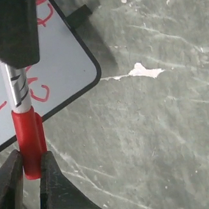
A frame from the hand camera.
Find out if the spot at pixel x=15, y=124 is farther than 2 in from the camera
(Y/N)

Y

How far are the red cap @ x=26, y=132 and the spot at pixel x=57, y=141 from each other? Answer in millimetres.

295 mm

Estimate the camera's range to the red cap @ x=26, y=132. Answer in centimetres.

12.8 cm

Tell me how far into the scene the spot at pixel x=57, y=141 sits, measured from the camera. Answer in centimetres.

41.7 cm

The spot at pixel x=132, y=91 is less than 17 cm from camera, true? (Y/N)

N

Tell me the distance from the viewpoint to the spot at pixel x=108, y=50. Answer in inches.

13.5 in

